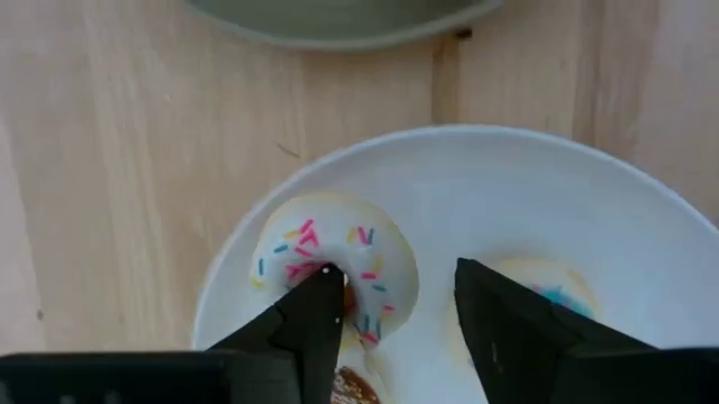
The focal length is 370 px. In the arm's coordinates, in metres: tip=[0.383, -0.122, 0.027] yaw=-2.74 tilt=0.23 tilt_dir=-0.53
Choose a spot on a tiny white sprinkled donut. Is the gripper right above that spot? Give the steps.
Tiny white sprinkled donut: at (351, 242)
Spot straight below the gripper: (396, 268)
Gap right in the image ≈ -0.012 m
Gap up in the image ≈ 0.010 m
Image right, in the arm's axes = (cos(yaw), sin(yaw)) = (cos(-2.74), sin(-2.74)) = (-0.920, -0.391)
Image up, in the arm's axes = (-sin(yaw), cos(yaw)) = (0.391, -0.920)
Move = gap right × image right + gap up × image up = -0.012 × (-0.920, -0.391) + 0.010 × (0.391, -0.920) = (0.015, -0.005) m
Target = tip + move = (0.383, -0.122) + (0.015, -0.005) = (0.398, -0.127) m
Distance to move = √(0.015² + (-0.005)²) = 0.016 m
Lined up (within 0.02 m)? 0.016 < 0.02, so yes
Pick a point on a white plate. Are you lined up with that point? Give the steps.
White plate: at (492, 192)
Spot straight below the gripper: (396, 268)
Gap right in the image ≈ 0.031 m
Gap up in the image ≈ 0.020 m
Image right, in the arm's axes = (cos(yaw), sin(yaw)) = (cos(-2.74), sin(-2.74)) = (-0.920, -0.391)
Image up, in the arm's axes = (-sin(yaw), cos(yaw)) = (0.391, -0.920)
Move = gap right × image right + gap up × image up = 0.031 × (-0.920, -0.391) + 0.020 × (0.391, -0.920) = (-0.021, -0.031) m
Target = tip + move = (0.383, -0.122) + (-0.021, -0.031) = (0.362, -0.153) m
Distance to move = √((-0.021)² + (-0.031)²) = 0.037 m
Lined up (within 0.02 m)? 0.037 ≥ 0.02, so no
